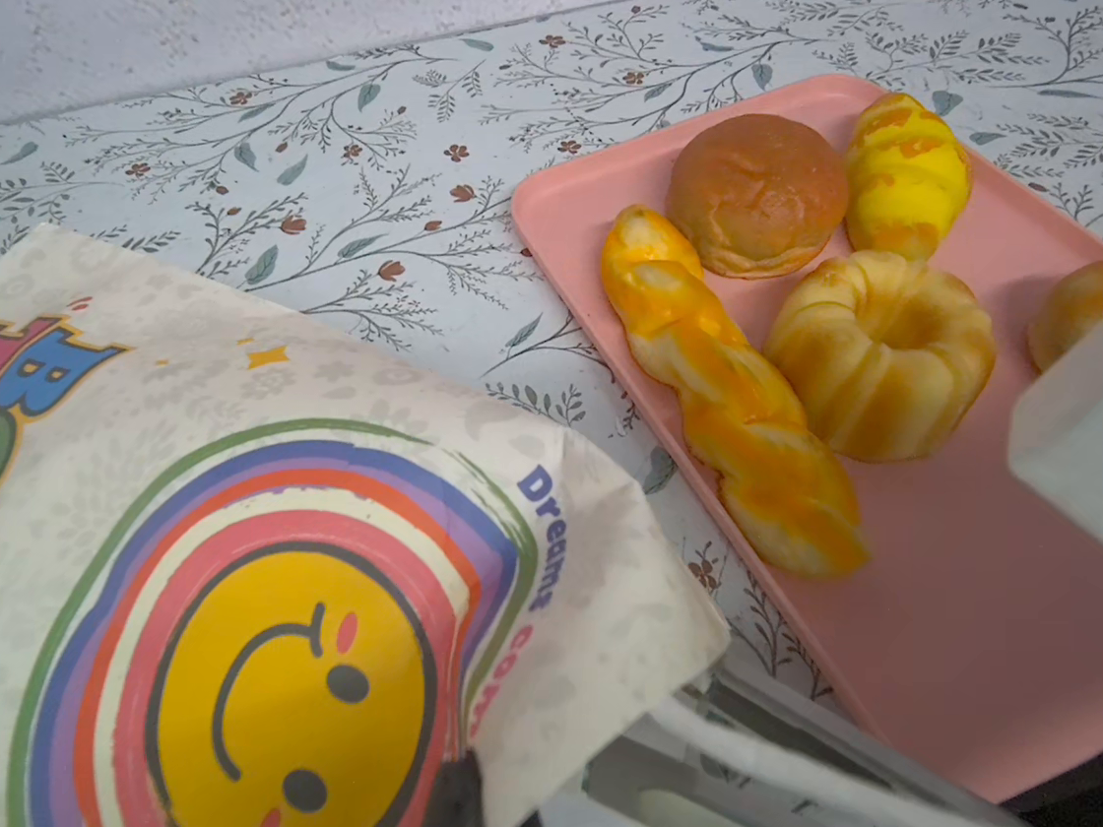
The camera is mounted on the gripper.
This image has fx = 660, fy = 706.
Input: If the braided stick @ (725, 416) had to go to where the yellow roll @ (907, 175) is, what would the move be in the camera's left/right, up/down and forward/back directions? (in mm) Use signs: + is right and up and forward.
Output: 122, 120, 66
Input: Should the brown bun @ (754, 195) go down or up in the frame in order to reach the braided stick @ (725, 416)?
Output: down
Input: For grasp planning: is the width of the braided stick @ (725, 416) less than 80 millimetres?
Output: yes
